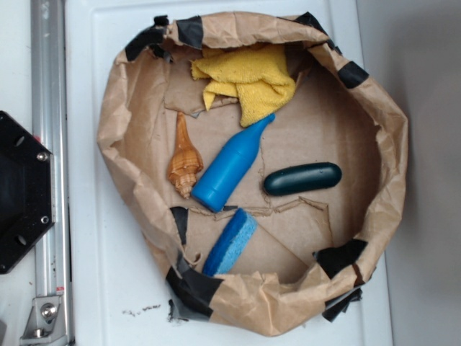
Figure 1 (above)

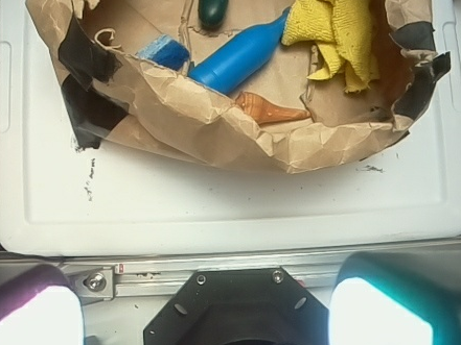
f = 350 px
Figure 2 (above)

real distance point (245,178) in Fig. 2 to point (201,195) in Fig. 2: 3.8 cm
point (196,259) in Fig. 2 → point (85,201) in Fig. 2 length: 10.5 cm
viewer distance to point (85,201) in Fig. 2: 27.7 cm
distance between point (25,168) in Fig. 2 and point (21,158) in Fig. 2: 0.9 cm
